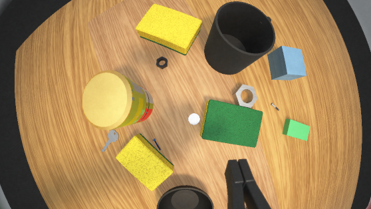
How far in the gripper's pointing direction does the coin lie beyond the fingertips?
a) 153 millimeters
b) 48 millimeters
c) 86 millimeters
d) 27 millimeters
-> a)
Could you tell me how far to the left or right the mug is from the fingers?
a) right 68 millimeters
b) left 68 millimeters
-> a)
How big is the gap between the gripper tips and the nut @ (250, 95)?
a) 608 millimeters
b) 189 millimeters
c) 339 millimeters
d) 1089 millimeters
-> b)
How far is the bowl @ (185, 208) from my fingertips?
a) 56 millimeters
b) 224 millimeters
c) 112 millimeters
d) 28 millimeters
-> b)
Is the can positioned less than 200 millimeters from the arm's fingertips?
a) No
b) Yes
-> b)
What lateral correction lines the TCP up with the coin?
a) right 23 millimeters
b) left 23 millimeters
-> b)
